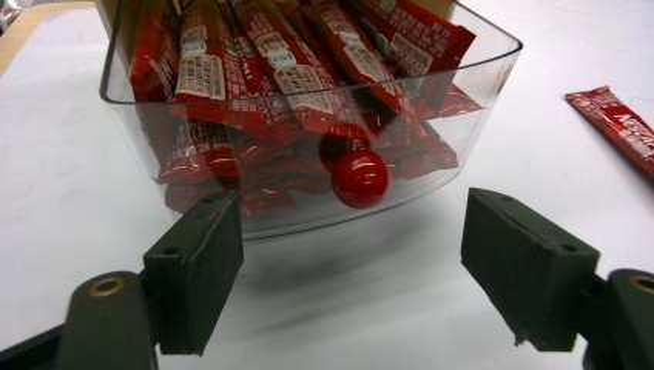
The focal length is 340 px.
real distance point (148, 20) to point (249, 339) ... 12.0 centimeters
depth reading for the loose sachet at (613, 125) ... 19.9 centimeters
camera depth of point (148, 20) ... 11.8 centimeters
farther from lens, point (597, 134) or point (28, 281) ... Point (597, 134)
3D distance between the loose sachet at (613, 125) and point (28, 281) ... 30.5 centimeters
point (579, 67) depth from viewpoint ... 26.8 centimeters
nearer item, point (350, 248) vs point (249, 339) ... Point (249, 339)
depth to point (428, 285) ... 13.7 centimeters
